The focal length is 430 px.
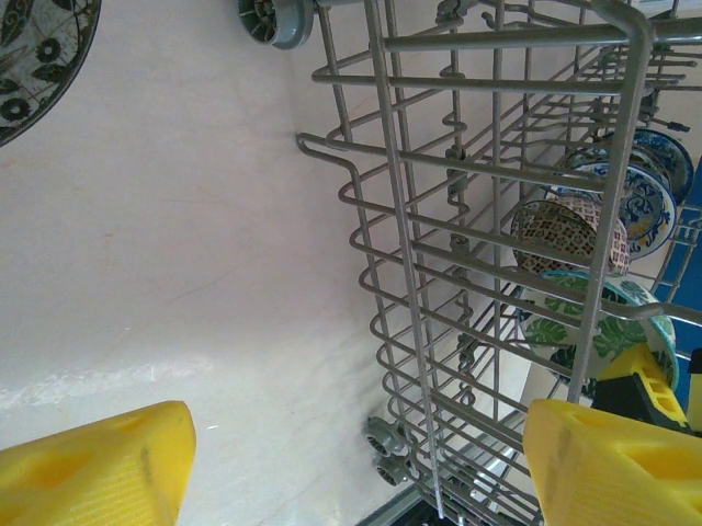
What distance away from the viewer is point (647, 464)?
0.071m

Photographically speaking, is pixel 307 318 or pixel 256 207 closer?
pixel 256 207

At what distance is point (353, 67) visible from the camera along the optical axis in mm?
244

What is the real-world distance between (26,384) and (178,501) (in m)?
0.124

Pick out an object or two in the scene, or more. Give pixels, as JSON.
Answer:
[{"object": "rack", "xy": [439, 219]}]

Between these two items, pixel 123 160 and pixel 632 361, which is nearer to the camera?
pixel 123 160

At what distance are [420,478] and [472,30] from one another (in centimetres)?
38.3

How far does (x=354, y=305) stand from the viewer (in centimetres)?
31.4

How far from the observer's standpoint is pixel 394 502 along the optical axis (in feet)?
1.524

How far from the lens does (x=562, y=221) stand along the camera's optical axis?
354 mm

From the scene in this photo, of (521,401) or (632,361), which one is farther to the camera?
(521,401)

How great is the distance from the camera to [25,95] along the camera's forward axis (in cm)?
10.7

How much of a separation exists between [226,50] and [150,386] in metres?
0.163

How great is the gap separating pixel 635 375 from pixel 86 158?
0.331 meters

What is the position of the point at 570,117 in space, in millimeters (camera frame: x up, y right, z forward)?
(151, 229, 447)

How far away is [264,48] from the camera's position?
20.5 centimetres

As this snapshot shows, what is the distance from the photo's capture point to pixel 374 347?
1.148ft

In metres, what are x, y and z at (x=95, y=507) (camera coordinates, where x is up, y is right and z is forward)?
(-0.035, -0.037, 0.062)
